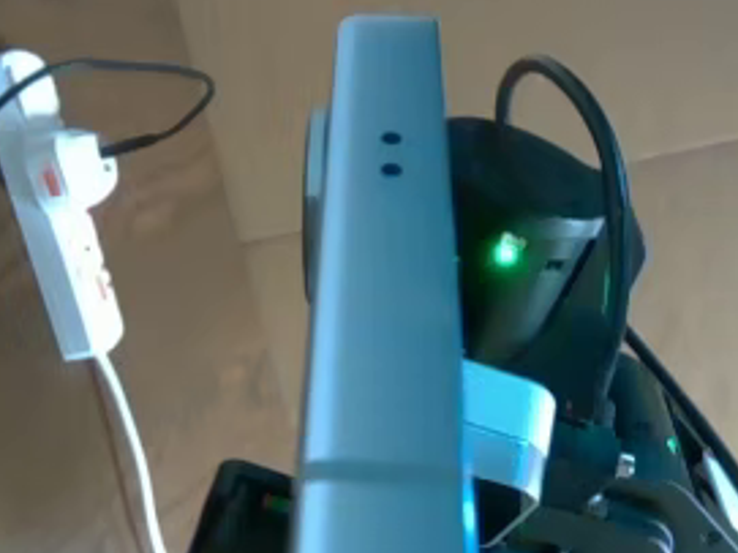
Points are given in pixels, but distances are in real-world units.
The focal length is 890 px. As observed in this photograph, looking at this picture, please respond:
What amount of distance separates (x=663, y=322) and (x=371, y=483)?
0.948m

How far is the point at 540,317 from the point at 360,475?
7.36 inches

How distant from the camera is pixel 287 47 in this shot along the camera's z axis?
974 millimetres

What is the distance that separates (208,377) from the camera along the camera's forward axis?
2.823 ft

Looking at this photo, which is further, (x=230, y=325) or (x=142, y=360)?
(x=230, y=325)

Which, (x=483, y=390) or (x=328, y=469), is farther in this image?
(x=483, y=390)

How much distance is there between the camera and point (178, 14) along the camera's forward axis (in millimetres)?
987

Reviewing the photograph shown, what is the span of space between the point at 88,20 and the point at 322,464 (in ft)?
2.495

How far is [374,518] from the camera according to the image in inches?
2.83

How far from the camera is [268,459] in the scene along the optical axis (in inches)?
38.52

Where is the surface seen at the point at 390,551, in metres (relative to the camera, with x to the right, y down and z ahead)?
(0.002, 0.022, 0.070)

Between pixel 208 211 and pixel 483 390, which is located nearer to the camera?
pixel 483 390

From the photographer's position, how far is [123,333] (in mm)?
706

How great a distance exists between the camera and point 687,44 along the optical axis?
89.6cm

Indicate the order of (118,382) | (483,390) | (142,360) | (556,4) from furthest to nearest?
(556,4)
(142,360)
(118,382)
(483,390)

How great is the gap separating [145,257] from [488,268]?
0.576 metres

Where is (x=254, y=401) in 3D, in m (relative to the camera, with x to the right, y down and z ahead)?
(-0.126, 0.138, 0.968)

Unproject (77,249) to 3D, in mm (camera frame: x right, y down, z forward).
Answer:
(-200, -18, 607)

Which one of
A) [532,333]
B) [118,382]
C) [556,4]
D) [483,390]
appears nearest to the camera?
[483,390]

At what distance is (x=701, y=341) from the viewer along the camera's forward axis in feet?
3.159

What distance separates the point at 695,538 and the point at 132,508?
0.483 meters

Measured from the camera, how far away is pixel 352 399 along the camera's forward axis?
8.0 centimetres

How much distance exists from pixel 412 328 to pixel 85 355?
22.32 inches
